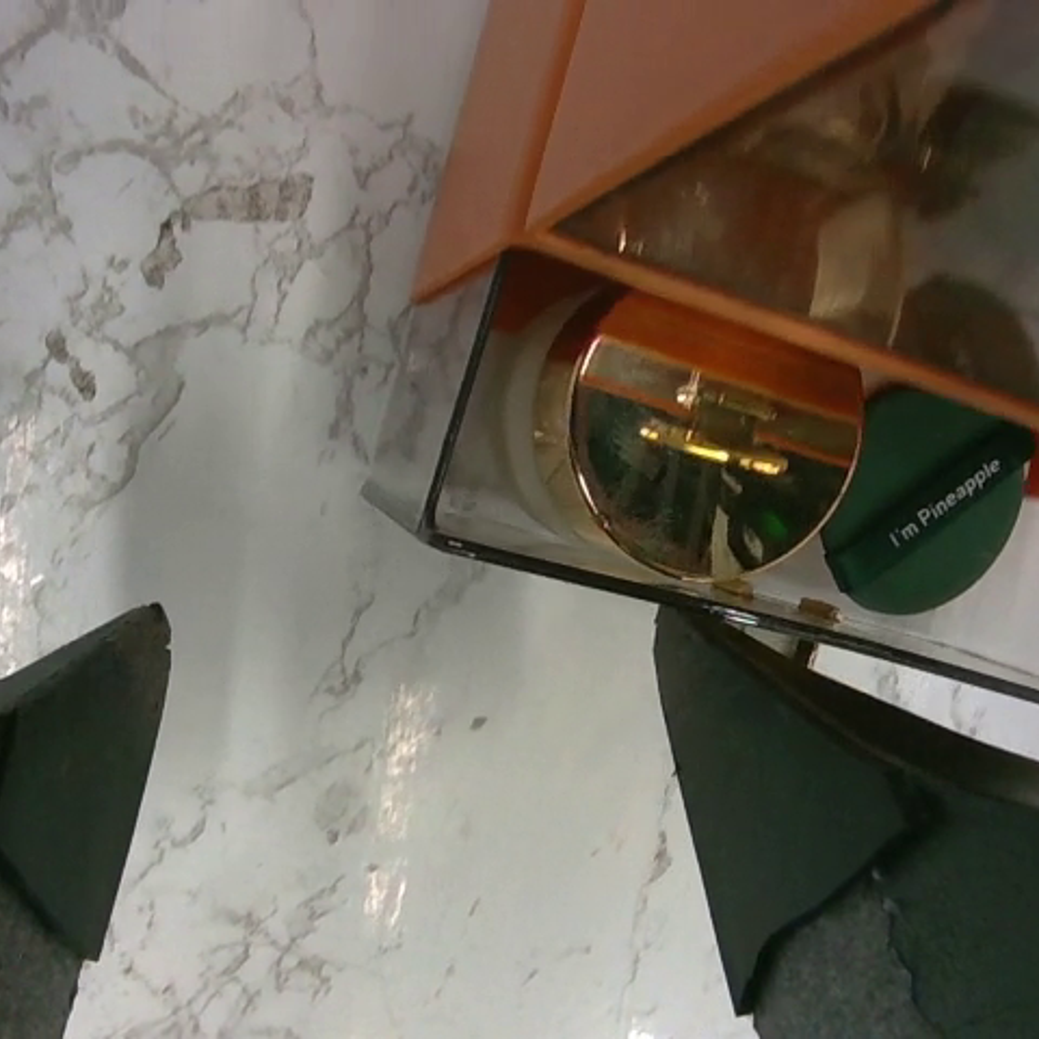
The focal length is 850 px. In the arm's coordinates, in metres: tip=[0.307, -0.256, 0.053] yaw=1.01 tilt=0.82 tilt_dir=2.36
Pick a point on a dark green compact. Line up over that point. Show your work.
Dark green compact: pixel (929, 509)
Going straight down, the gripper lands at: (369, 592)
Gap right in the picture ≈ 0.109 m
Gap up in the picture ≈ 0.019 m
Picture right, in the arm's axes = (cos(yaw), sin(yaw)) = (cos(1.01), sin(1.01)) = (0.532, 0.847)
Picture up, in the arm's axes = (-sin(yaw), cos(yaw)) = (-0.847, 0.532)
Move = gap right × picture right + gap up × picture up = 0.109 × (0.532, 0.847) + 0.019 × (-0.847, 0.532) = (0.042, 0.102) m
Target = tip + move = (0.307, -0.256) + (0.042, 0.102) = (0.349, -0.154) m
Distance to move = √(0.042² + 0.102²) = 0.110 m
Lined up to begin with (within 0.02 m)? 0.110 ≥ 0.02, so no
